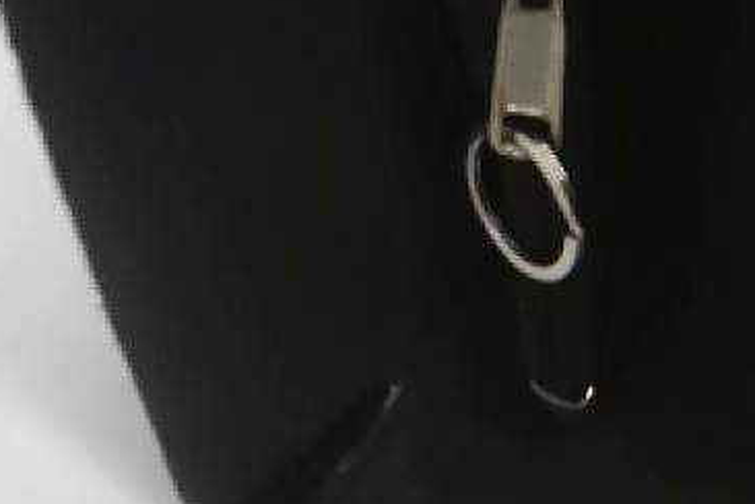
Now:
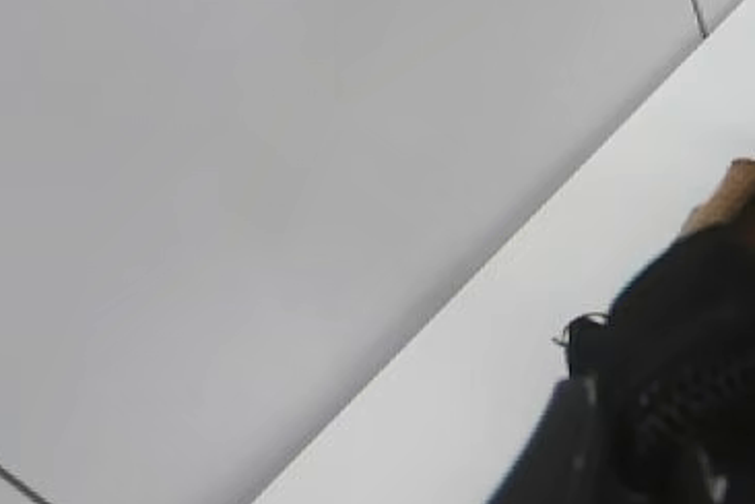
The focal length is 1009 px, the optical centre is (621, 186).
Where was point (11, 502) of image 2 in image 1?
out of view
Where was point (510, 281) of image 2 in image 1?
out of view
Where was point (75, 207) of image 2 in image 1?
out of view
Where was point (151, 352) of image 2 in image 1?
out of view
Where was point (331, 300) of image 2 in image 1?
out of view
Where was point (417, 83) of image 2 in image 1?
out of view
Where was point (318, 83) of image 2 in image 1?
out of view
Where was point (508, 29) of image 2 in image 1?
out of view
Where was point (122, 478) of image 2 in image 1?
out of view
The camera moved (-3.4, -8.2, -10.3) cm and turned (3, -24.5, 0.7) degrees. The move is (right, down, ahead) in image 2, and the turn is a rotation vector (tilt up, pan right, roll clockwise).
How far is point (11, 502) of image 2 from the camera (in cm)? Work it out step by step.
Match in image 1: out of view, so can't triangulate
Depth ~ 38.3 cm
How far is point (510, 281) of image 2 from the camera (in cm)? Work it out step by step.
Match in image 1: out of view, so can't triangulate
Depth ~ 47.9 cm
